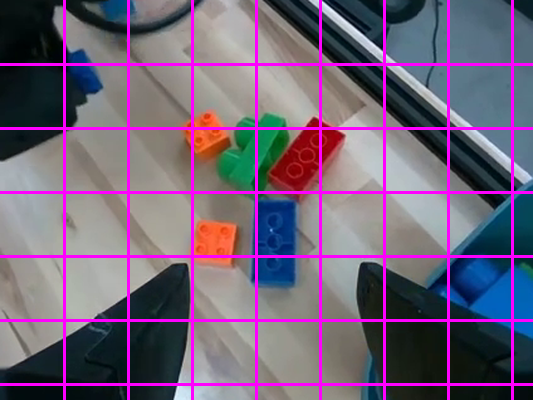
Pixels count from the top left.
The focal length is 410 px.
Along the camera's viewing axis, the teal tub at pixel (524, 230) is 0.244 m out.
